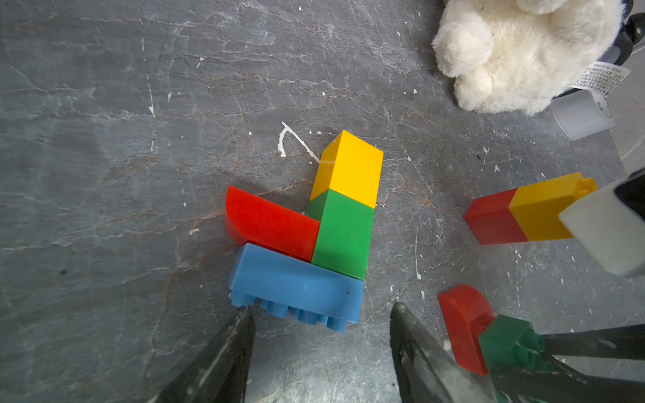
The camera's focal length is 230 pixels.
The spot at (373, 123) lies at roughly 7.8 inches from the camera.
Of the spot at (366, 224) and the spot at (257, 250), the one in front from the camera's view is the spot at (257, 250).
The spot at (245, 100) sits 6.0 inches from the camera.
